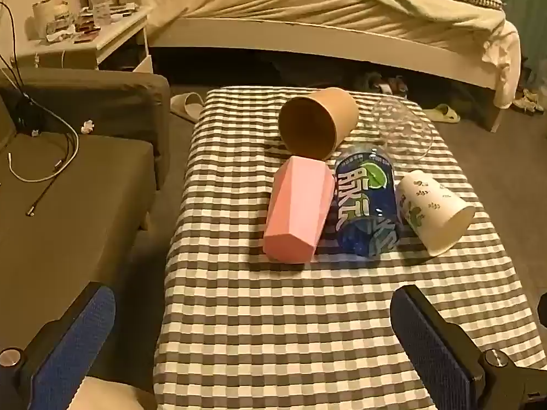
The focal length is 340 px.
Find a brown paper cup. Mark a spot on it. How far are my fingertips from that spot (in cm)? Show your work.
Where the fingertips would meet: pixel (250, 278), depth ≈ 13.1 cm
Brown paper cup: pixel (318, 120), depth ≈ 44.1 cm
Ahead = object depth - fingertip depth = 44.1 - 13.1 = 31.0 cm
Right of the fingertips ≈ 9.0 cm
Down from the fingertips ≈ -12.9 cm
Total distance = √(ahead² + right² + down²) = √(31.0² + 9.0² + (-12.9)²) = 34.8 cm
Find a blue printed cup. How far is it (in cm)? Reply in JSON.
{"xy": [365, 198], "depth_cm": 30.3}
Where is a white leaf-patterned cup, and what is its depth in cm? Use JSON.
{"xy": [433, 209], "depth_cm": 30.9}
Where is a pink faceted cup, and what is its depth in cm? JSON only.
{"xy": [298, 209], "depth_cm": 30.7}
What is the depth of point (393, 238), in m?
0.311
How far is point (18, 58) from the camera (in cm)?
90.8
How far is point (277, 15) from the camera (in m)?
1.285
